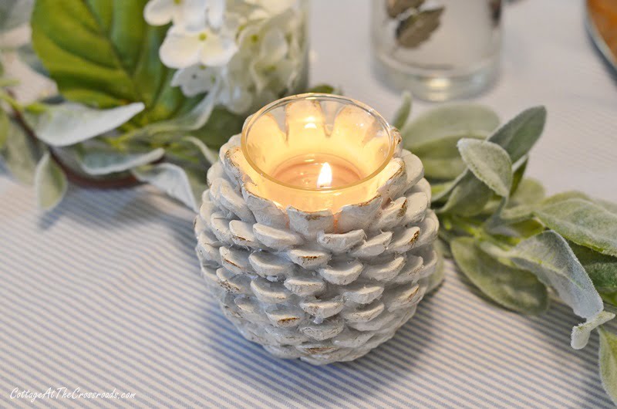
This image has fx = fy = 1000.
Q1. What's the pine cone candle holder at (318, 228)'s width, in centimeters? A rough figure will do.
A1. 9

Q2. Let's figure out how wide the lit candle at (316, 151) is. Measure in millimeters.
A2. 64

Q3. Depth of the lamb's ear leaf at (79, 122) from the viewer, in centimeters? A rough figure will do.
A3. 49

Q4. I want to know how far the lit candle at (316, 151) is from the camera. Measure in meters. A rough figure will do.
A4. 0.44

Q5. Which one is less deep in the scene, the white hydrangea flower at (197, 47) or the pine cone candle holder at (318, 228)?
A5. pine cone candle holder

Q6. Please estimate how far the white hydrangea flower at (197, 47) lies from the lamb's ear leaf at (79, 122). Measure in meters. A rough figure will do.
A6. 0.07

